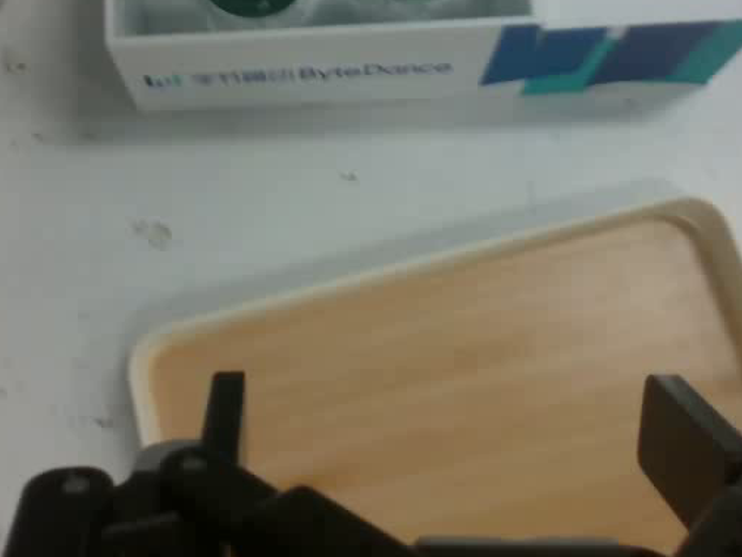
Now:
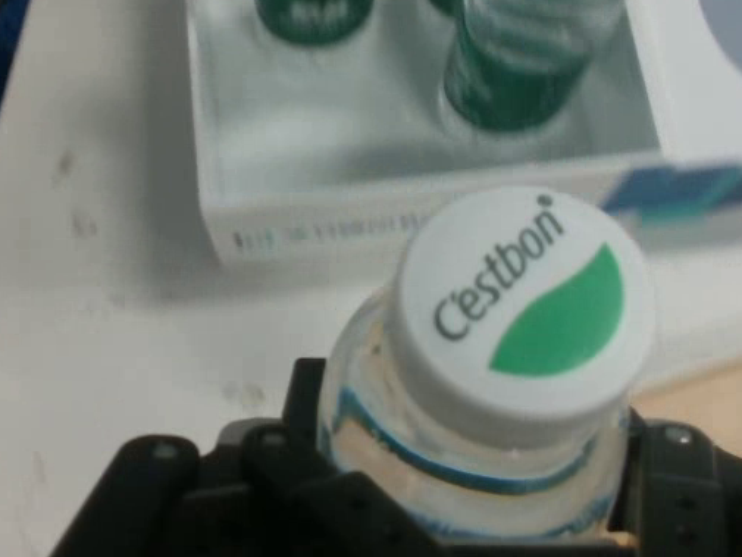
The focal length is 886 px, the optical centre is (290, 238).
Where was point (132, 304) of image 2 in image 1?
[54, 141]
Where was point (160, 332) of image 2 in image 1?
[79, 168]
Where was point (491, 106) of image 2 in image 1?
out of view
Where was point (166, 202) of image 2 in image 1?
[91, 47]
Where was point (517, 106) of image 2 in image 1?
out of view
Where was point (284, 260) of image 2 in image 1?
[197, 108]
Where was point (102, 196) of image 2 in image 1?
[31, 38]
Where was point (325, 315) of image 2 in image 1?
[232, 160]
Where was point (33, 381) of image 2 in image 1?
out of view
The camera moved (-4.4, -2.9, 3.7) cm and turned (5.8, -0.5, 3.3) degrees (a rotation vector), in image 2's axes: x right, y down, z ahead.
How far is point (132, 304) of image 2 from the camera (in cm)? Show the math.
Same point in image 1: (54, 141)
Lens distortion: small
Corrected for the turn = (54, 141) rotated by (-5.8, 0.5, -3.3) degrees = (61, 245)
Parallax in x = 61 - 132 = -71 px
Pixels from centre = 61 - 290 = -229 px
Depth = (focal length × move right - pixels from centre × move ahead) / parallax = (886 × (-4.4) - (-229) × 3.7) / (-71) = (-3898.4 - (-847.3)) / (-71) = -3051.1 / (-71) = 43.0 cm
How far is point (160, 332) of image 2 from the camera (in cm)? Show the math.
Same point in image 1: (79, 168)
Lens distortion: small
Corrected for the turn = (79, 168) rotated by (-5.8, 0.5, -3.3) degrees = (87, 270)
Parallax in x = 87 - 160 = -73 px
Pixels from centre = 87 - 290 = -203 px
Depth = (focal length × move right - pixels from centre × move ahead) / parallax = (886 × (-4.4) - (-203) × 3.7) / (-73) = (-3898.4 - (-751.1)) / (-73) = -3147.3 / (-73) = 43.1 cm
